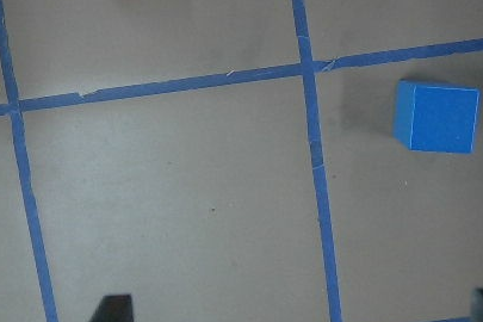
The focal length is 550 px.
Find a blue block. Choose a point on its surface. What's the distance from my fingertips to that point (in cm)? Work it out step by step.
Where the fingertips would meet: pixel (298, 303), depth ≈ 16.0 cm
Blue block: pixel (437, 115), depth ≈ 40.7 cm
Ahead = object depth - fingertip depth = 40.7 - 16.0 = 24.7 cm
Right of the fingertips ≈ 12.0 cm
Down from the fingertips ≈ -4.9 cm
Distance = sqrt(ahead^2 + right^2 + down^2) = sqrt(24.7^2 + 12.0^2 + (-4.9)^2) = 27.9 cm
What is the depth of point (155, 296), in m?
0.477
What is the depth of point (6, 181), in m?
0.465
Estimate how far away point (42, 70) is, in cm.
45.4
